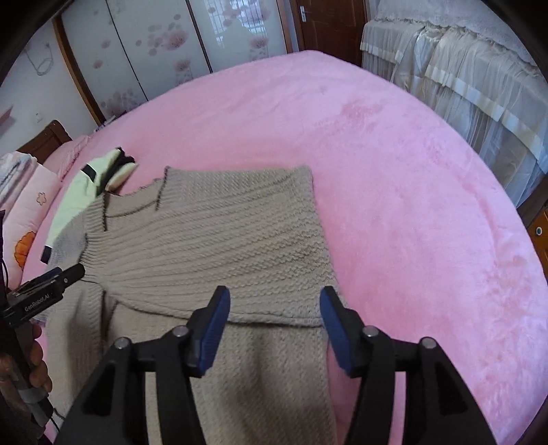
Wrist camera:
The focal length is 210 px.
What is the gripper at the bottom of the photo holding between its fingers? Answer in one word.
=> Nothing
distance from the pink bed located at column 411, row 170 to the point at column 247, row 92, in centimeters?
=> 52.9 centimeters
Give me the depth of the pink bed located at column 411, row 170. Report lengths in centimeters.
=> 23.2 centimeters
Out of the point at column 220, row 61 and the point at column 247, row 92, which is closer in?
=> The point at column 247, row 92
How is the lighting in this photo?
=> Bright and even
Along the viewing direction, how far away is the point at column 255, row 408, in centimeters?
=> 13.0 centimeters
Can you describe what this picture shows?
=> A grey long-sleeved garment lies partly folded on a pink bed, with black gripper fingers in the foreground and a second gripper arm at the left edge.
